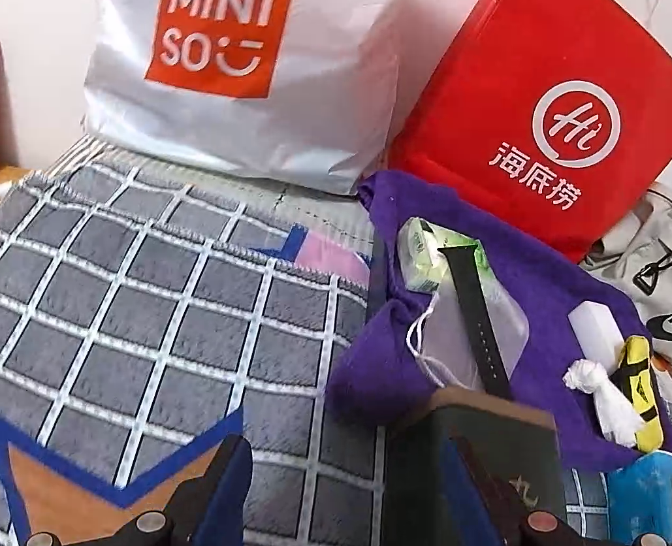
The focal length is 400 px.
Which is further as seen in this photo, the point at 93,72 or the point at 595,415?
the point at 595,415

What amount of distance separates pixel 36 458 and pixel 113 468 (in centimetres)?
3.9

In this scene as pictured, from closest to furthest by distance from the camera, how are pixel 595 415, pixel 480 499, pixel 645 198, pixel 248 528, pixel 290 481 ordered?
pixel 480 499 < pixel 248 528 < pixel 290 481 < pixel 595 415 < pixel 645 198

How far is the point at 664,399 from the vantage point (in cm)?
36.8

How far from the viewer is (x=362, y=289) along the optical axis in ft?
0.894

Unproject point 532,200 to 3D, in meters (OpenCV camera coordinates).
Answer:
(0.184, -0.074, 0.346)

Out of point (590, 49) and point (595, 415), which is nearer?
point (590, 49)

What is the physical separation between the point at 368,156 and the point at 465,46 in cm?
12.6

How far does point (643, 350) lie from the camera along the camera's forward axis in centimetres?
28.5

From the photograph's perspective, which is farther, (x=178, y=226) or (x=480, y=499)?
(x=178, y=226)

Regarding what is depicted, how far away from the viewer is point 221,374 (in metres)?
0.196

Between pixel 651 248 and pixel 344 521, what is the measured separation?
44.8cm

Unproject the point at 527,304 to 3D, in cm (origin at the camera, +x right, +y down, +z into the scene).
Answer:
(17.6, 2.4, 34.0)

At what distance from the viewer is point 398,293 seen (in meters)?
0.242

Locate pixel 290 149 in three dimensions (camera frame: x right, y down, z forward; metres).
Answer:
(-0.032, -0.088, 0.274)

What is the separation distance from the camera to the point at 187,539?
6.4cm

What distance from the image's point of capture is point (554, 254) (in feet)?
1.192

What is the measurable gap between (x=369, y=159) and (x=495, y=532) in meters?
0.304

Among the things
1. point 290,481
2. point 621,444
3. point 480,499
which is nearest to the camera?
point 480,499

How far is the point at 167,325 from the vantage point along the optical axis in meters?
0.202

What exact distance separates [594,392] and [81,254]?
0.389 m

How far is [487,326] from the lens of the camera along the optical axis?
0.267 meters

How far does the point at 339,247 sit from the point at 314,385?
0.395ft
